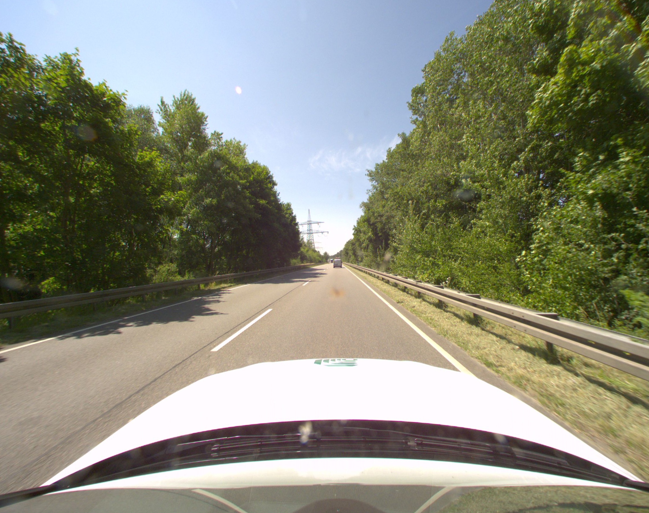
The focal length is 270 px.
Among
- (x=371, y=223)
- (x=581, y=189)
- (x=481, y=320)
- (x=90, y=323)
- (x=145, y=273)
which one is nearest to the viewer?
(x=481, y=320)

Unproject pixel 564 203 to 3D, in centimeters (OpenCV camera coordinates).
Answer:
(688, -149, 747)

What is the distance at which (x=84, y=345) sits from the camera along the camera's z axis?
5.20m

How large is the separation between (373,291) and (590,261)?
8025 millimetres

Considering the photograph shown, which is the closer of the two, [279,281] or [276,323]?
[276,323]

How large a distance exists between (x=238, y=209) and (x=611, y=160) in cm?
2066

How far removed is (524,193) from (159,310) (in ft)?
48.6

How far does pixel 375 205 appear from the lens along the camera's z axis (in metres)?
33.5

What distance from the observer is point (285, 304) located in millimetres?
9424

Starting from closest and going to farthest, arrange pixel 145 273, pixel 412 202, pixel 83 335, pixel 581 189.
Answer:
1. pixel 83 335
2. pixel 581 189
3. pixel 145 273
4. pixel 412 202

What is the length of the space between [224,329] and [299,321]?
70.6 inches

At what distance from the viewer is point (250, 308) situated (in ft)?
28.3

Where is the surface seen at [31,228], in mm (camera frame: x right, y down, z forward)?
(-12211, -1138, 11506)

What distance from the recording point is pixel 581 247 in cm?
600

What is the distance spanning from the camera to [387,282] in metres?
15.5

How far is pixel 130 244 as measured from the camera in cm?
1301

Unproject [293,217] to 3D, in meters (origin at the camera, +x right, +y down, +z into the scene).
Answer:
(-5.61, -7.00, 48.63)

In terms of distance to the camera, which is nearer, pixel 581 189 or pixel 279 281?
pixel 581 189

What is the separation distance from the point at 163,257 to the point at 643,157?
64.6 feet

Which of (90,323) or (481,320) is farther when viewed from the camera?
(90,323)

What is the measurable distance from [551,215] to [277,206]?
1046 inches

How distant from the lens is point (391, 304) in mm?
8871

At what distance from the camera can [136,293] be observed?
9.37m
